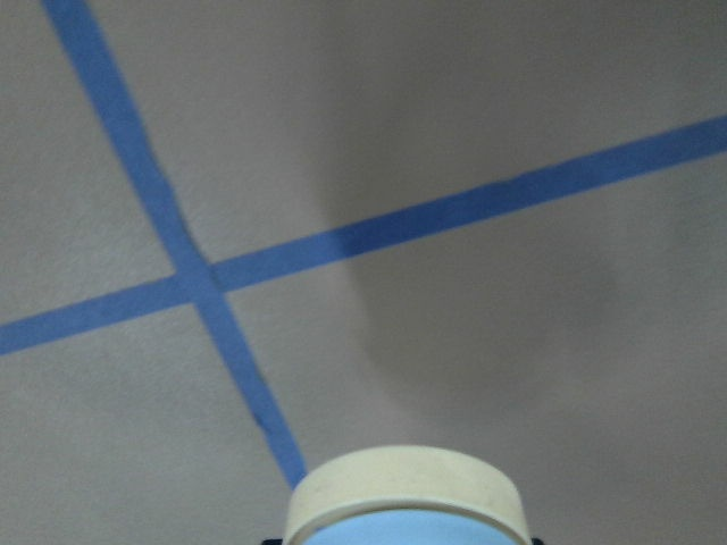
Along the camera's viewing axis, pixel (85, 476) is 0.212 meters out.
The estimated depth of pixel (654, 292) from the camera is 0.175 meters.
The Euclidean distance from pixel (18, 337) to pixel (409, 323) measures 0.133 meters.
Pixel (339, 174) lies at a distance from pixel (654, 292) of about 0.112 meters.
